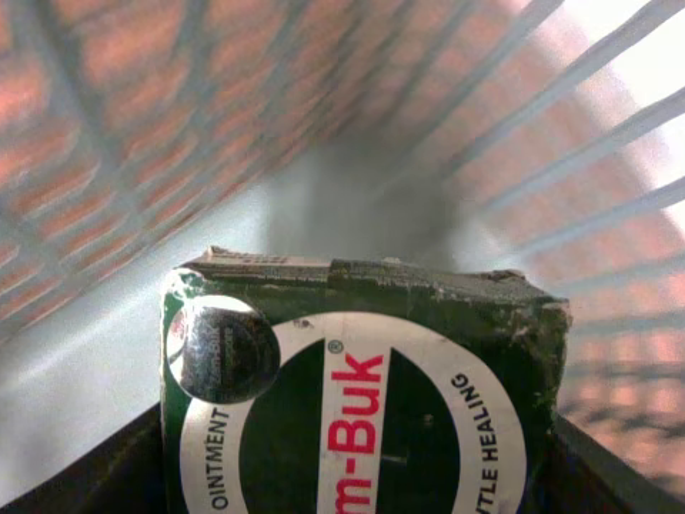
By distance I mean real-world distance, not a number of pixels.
The distance separating point (x=615, y=451) and point (x=259, y=79) is roughly 0.251 m.
The camera is separated from point (x=615, y=451) by 0.239 m.
The 3D distance between point (x=29, y=379) and point (x=66, y=102) comes to 0.180 m.
The camera's distance to point (x=259, y=79) comes out to 0.178 m.
Relative to the camera, point (x=66, y=102) sits at a depth of 0.119 m.
The distance between the lens and point (x=4, y=37) is 0.092 m.
